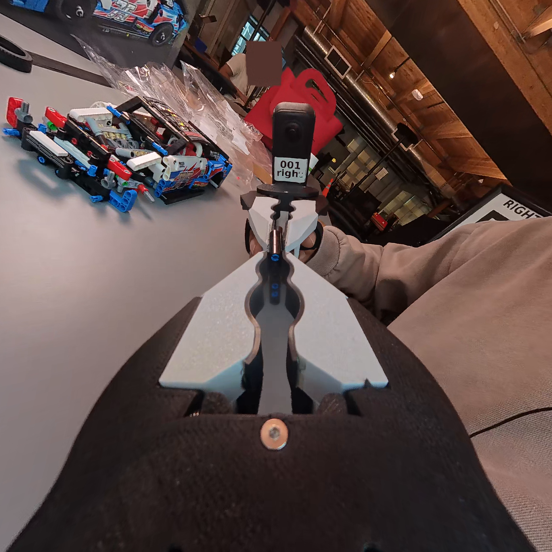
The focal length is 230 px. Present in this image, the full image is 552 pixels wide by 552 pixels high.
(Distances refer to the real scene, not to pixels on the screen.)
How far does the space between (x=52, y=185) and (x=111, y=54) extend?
44.5 centimetres

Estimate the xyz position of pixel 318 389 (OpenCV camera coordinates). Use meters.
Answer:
(0.013, 0.034, 0.069)

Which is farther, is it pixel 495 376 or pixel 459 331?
pixel 459 331

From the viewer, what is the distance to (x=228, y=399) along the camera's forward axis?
7.0 centimetres

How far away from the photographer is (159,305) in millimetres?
184

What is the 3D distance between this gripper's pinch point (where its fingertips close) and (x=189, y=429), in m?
0.11

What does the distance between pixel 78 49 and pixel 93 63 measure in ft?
0.08

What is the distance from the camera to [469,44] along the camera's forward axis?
9.136ft

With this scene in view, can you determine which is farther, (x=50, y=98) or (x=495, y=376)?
(x=50, y=98)

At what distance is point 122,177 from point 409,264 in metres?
0.42

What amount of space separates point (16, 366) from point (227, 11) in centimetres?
708.6

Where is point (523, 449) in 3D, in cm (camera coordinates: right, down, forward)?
(16.5, 11.6, 15.4)

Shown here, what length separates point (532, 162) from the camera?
328.9 centimetres

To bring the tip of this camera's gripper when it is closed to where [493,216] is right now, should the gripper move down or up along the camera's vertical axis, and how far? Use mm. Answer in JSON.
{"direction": "up", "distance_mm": 156}

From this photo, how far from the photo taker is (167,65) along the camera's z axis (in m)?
0.52

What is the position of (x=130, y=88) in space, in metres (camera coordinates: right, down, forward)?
(-0.263, -0.339, 0.418)

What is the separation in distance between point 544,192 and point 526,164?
550 mm

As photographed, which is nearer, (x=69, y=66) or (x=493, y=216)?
(x=69, y=66)

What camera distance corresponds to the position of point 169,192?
11.50 inches

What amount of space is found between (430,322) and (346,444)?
289mm

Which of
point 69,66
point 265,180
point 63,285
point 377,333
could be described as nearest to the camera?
point 377,333

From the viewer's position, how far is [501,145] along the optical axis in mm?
3363

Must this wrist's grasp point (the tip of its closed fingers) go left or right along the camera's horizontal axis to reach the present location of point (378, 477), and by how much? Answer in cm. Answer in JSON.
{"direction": "right", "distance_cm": 1.9}

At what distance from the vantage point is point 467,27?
270.9 cm

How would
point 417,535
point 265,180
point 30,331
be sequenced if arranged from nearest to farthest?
point 417,535
point 30,331
point 265,180

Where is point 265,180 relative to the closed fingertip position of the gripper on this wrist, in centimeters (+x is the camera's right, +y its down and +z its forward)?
(-3.0, -25.1, 49.3)

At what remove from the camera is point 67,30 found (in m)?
0.38
